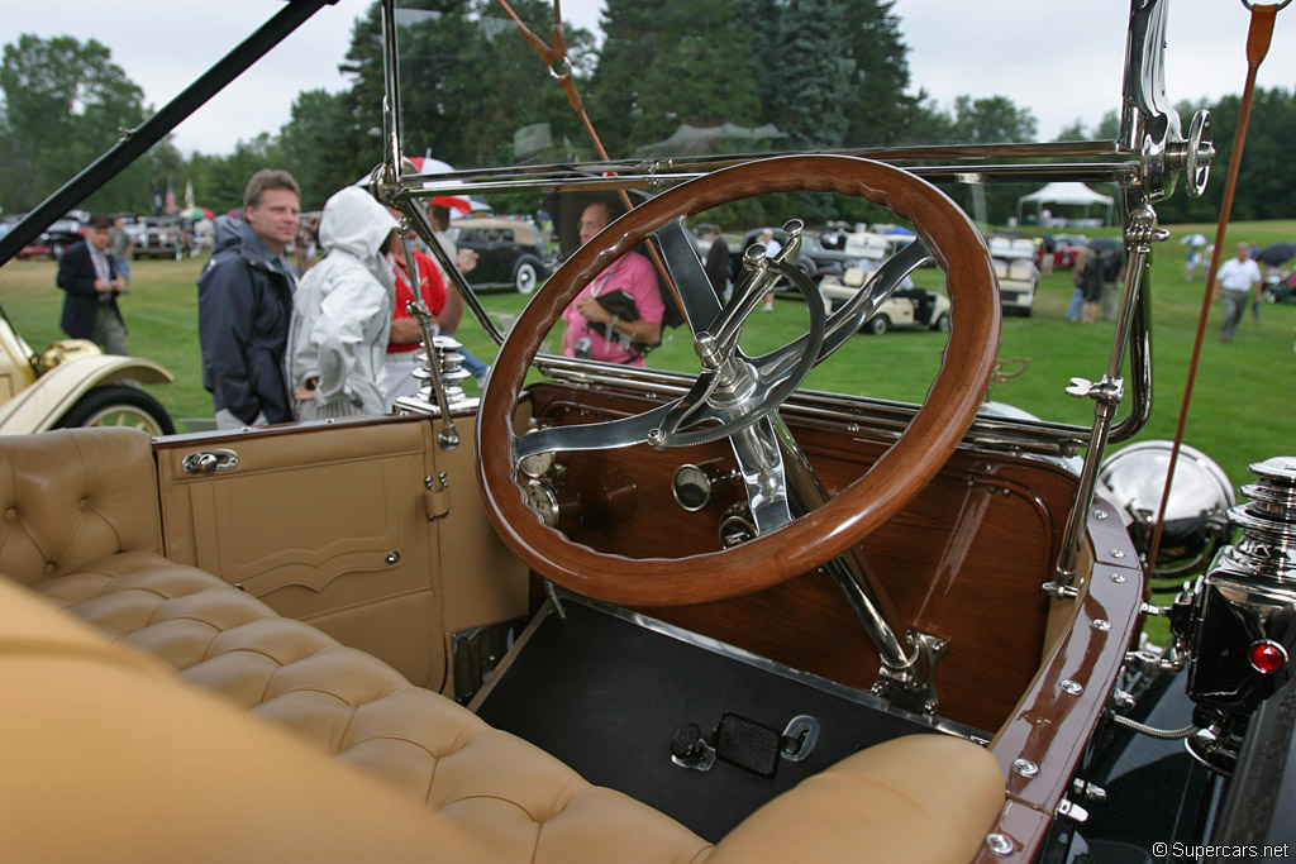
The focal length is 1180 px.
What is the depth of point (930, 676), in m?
1.930
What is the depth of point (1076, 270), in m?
1.698
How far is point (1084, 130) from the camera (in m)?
1.607
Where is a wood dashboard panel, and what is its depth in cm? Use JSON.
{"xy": [911, 555], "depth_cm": 192.9}
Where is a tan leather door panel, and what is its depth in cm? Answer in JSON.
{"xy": [320, 529], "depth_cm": 221.4}
